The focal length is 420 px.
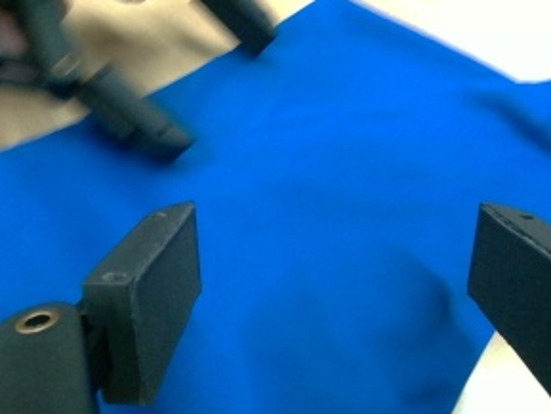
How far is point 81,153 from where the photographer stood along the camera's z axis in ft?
0.57

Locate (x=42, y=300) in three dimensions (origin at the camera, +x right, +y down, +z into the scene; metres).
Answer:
(-0.068, 0.028, 0.126)

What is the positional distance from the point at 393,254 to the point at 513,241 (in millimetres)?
55

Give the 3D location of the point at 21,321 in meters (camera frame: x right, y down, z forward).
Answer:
(-0.037, 0.017, 0.063)

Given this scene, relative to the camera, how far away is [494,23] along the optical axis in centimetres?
22.4

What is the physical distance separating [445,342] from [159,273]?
0.07 meters

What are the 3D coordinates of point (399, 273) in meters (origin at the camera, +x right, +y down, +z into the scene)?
(0.038, 0.020, 0.124)

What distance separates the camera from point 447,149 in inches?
6.44

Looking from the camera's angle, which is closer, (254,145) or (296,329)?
(296,329)

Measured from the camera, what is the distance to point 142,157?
17.3 cm

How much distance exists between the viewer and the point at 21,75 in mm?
140

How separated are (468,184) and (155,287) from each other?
0.12 m

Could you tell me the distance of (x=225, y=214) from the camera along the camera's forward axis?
0.15 m

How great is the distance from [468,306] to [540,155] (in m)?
0.09

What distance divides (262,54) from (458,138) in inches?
4.17

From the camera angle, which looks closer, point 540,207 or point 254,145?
point 540,207

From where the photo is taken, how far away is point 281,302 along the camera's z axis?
0.12 m

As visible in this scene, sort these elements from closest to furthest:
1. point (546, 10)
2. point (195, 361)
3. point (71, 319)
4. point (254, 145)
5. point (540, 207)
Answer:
point (71, 319), point (195, 361), point (540, 207), point (254, 145), point (546, 10)

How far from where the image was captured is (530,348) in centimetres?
7.2

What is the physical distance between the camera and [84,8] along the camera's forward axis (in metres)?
0.26

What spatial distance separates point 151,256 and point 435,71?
17.5cm

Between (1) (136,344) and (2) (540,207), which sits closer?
(1) (136,344)

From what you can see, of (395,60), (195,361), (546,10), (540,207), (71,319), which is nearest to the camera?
(71,319)
